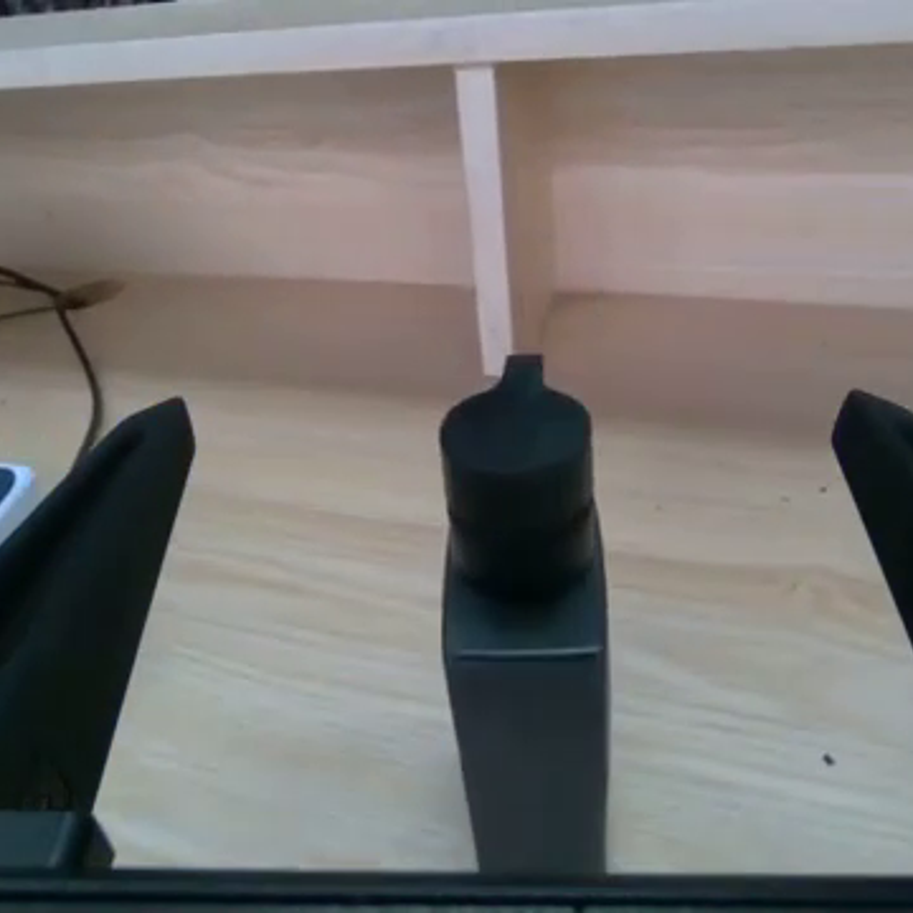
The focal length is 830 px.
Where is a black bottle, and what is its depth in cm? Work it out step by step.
Location: (526, 584)
Opposite edges: (444, 617), (603, 613)
Apparent span = √((603 − 444)² + (617 − 613)²) = 159 px
Real span ≈ 3.2 cm
Distance = focal length × real span / apparent span = 830 × 3.2 / 159 = 16.7 cm
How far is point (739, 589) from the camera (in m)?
0.29
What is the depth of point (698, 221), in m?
0.44
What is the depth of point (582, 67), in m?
0.42
